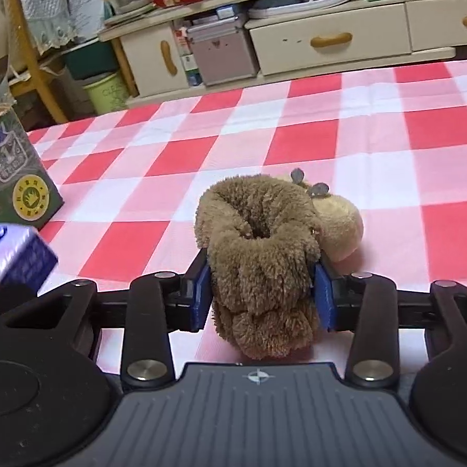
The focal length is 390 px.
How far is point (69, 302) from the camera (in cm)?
8.2
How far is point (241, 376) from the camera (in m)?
0.061
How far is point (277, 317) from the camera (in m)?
0.121
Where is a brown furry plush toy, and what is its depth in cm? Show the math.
Pixel: (261, 251)
Endpoints: (209, 266), (312, 267)
Apparent size = √((312 - 209)² + (267 - 266)²) = 103 px
Actual size ≈ 3.3 cm
Distance from the camera = focal length × actual size / apparent size = 390 × 3.3 / 103 = 12.5 cm
